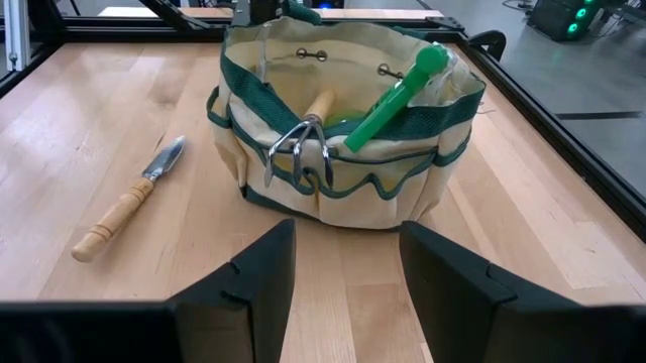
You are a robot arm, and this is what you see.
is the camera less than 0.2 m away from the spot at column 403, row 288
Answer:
no
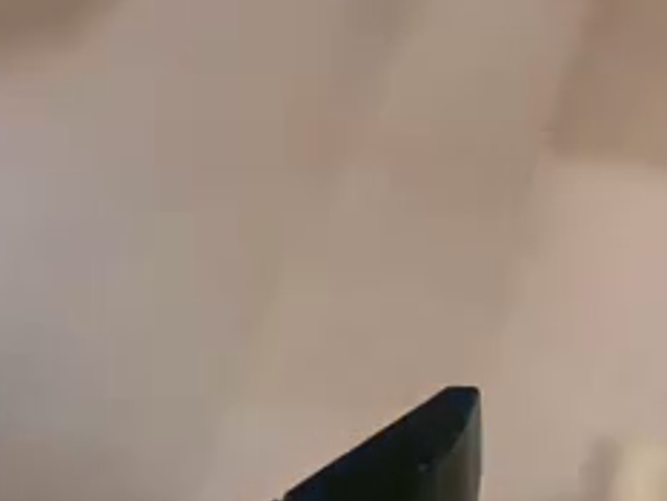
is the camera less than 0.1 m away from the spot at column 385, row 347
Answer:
no
